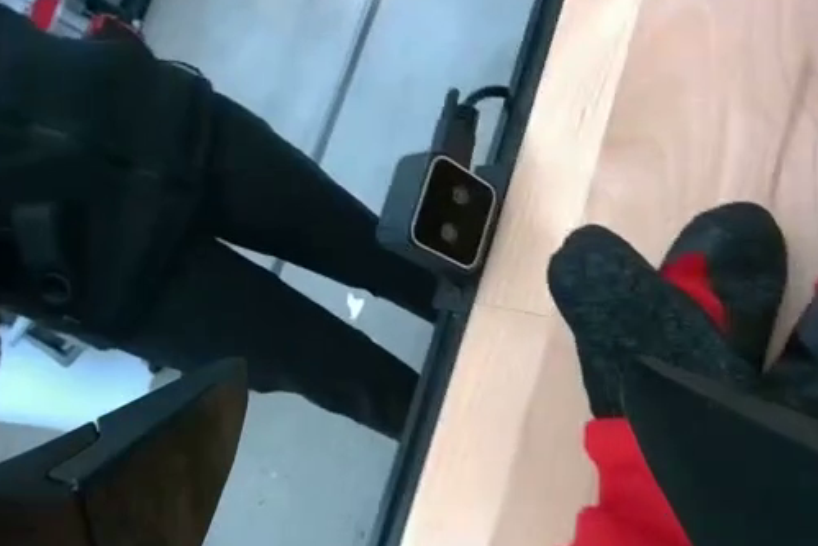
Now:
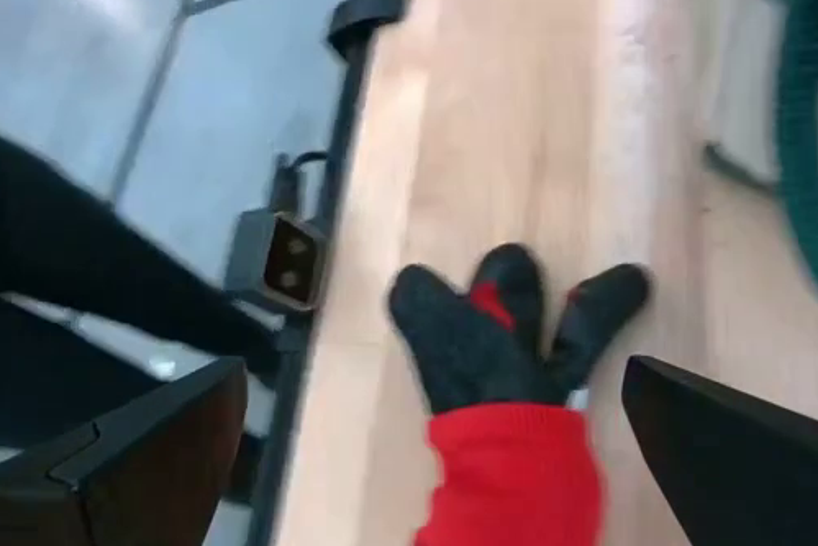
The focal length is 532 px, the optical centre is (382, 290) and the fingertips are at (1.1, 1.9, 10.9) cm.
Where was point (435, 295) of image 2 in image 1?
[612, 268]
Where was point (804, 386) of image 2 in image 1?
out of view
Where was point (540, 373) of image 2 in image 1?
[756, 387]
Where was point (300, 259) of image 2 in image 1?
[463, 211]
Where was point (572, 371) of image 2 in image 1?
[816, 392]
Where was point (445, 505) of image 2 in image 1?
[590, 531]
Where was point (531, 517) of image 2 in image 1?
out of view
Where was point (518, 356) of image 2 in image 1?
[726, 360]
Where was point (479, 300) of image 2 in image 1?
[676, 279]
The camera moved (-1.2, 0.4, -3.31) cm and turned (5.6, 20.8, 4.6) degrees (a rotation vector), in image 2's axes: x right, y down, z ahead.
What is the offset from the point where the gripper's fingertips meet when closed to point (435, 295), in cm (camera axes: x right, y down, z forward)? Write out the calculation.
In image 1: (612, 268)
Lens distortion: small
With the camera's turn undone = (612, 268) rotated by (-5.6, -20.8, -4.6) degrees = (406, 311)
Disparity in x = 406 - 435 = -29 px
Pixels from centre = 406 - 382 = 24 px
Depth = (focal length * move right - pixels from centre * move ahead) / disparity = (532 * (-1.2) - 24 * (-3.31)) / (-29) = (-638.4 - (-79.44)) / (-29) = -558.96 / (-29) = 19.3 cm
Right of the camera = (x - centre x) * depth / focal length = (435 - 382) * 19.3 / 532 = 1.9 cm
Down from the camera = (y - centre y) * depth / focal length = (295 - 290) * 19.3 / 532 = 0.2 cm
From the fingertips = (right, down, depth) - fingertips = (1.9, 0.2, 19.3) - (1.1, 1.9, 10.9) = (0.8, -1.7, 8.4) cm
Between the fingers? no
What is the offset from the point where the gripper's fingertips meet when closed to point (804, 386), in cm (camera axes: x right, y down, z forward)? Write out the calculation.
In image 1: out of view, so can't triangulate
Depth ≈ 18.2 cm
Right of the camera ≈ 14.6 cm
Down from the camera ≈ 3.3 cm
From the fingertips = (right, down, depth) - fingertips = (14.6, 3.3, 18.2) - (1.1, 1.9, 10.9) = (13.5, 1.4, 7.3) cm
Between the fingers? no
